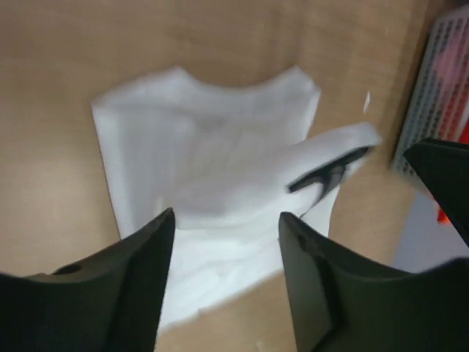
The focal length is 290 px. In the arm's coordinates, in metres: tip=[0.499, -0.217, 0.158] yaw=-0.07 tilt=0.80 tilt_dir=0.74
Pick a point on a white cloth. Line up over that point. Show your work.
White cloth: pixel (214, 153)
Spot straight below the gripper: (138, 155)
Error right in the image ≈ 0.080 m
Error up in the image ≈ -0.009 m
Image right, in the arm's axes = (cos(yaw), sin(yaw)) = (cos(-0.07), sin(-0.07)) = (0.998, -0.070)
Image up, in the arm's axes = (-sin(yaw), cos(yaw)) = (0.070, 0.998)
Move = error right × image right + error up × image up = 0.080 × (0.998, -0.070) + (-0.009) × (0.070, 0.998) = (0.079, -0.015) m
New position = tip + move = (0.499, -0.217) + (0.079, -0.015) = (0.578, -0.232) m
Length of the move = √(0.079² + (-0.015)²) = 0.080 m
Lined up before moving (within 0.02 m)? 0.080 ≥ 0.02, so no
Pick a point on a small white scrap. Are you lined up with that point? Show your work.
Small white scrap: pixel (368, 97)
Spot straight below the gripper: (138, 155)
Error right in the image ≈ 0.356 m
Error up in the image ≈ 0.041 m
Image right, in the arm's axes = (cos(yaw), sin(yaw)) = (cos(-0.07), sin(-0.07)) = (0.998, -0.070)
Image up, in the arm's axes = (-sin(yaw), cos(yaw)) = (0.070, 0.998)
Move = error right × image right + error up × image up = 0.356 × (0.998, -0.070) + 0.041 × (0.070, 0.998) = (0.358, 0.016) m
New position = tip + move = (0.499, -0.217) + (0.358, 0.016) = (0.857, -0.201) m
Length of the move = √(0.358² + 0.016²) = 0.358 m
Lined up (within 0.02 m)? 0.358 ≥ 0.02, so no
